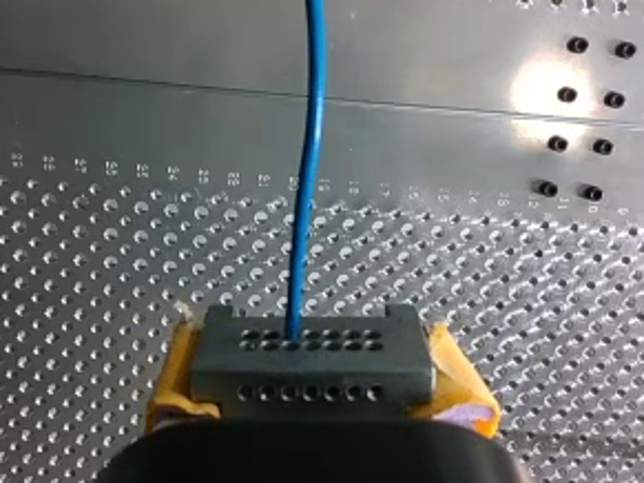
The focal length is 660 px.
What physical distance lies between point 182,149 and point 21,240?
127mm

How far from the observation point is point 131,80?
16.55 inches

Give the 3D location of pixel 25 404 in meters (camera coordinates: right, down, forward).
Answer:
(-0.216, 0.119, 0.478)

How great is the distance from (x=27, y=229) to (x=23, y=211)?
0.040ft

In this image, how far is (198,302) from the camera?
0.46 metres

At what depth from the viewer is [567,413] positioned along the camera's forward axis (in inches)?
19.55

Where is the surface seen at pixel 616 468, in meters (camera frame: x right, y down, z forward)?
(0.223, 0.172, 0.512)

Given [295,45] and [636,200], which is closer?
[295,45]

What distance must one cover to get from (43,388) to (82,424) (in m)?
0.04

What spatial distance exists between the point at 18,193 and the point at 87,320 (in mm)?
97

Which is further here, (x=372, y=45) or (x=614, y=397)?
(x=614, y=397)

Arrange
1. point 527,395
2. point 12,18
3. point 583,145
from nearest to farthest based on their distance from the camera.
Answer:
1. point 12,18
2. point 583,145
3. point 527,395

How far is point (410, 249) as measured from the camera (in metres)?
0.46

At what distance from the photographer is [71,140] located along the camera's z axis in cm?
42.6

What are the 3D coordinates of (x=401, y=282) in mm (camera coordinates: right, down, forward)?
(55, 29, 464)

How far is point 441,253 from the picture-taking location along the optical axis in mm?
458

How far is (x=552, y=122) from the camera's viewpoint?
0.43 metres

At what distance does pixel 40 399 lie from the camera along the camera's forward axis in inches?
18.97

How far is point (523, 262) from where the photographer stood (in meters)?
0.46

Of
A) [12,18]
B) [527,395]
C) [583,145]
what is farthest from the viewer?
[527,395]

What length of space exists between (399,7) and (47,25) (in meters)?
0.21

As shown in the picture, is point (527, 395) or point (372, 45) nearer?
point (372, 45)

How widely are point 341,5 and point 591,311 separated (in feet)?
0.88
